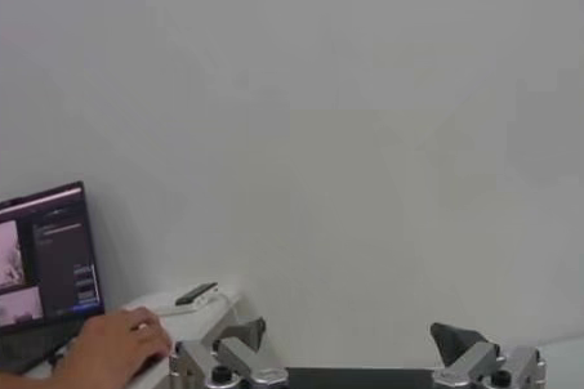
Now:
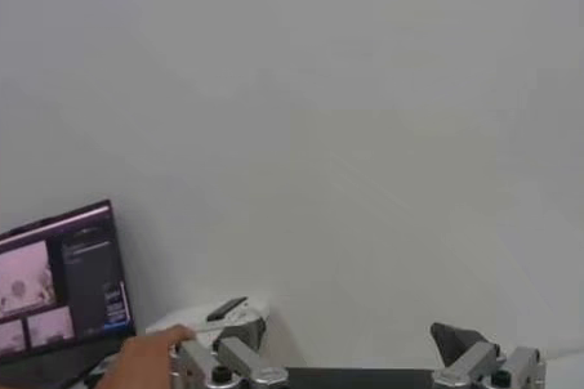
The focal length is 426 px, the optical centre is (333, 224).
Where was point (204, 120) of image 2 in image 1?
[179, 105]
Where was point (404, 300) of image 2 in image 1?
[370, 290]
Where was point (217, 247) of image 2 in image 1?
[189, 233]
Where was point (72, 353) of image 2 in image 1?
[41, 333]
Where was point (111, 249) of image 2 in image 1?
[83, 231]
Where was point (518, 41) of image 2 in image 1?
[489, 42]
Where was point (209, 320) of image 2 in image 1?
[178, 303]
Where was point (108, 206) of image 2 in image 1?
[81, 188]
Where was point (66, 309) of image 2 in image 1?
[35, 290]
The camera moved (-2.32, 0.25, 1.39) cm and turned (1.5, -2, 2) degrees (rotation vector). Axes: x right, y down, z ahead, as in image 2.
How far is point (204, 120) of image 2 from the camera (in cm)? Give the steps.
In image 1: (179, 105)
Lens distortion: small
With the camera's turn undone = (179, 105) rotated by (-1.5, 2, -2) degrees = (193, 123)
Disparity in x = 193 − 204 = -11 px
Pixels from centre = 193 − 333 = -140 px
Depth = (focal length × move right − pixels from centre × move ahead) ÷ disparity = (426 × (-2.32) − (-140) × 1.39) ÷ (-11) = (-988.32 − (-194.6)) ÷ (-11) = -793.72 ÷ (-11) = 72.2 cm
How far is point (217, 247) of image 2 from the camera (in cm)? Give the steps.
In image 1: (189, 233)
Lens distortion: small
With the camera's turn undone = (189, 233) rotated by (-1.5, 2, -2) degrees = (206, 249)
Disparity in x = 206 − 217 = -11 px
Pixels from centre = 206 − 333 = -127 px
Depth = (focal length × move right − pixels from centre × move ahead) ÷ disparity = (426 × (-2.32) − (-127) × 1.39) ÷ (-11) = (-988.32 − (-176.53)) ÷ (-11) = -811.79 ÷ (-11) = 73.8 cm
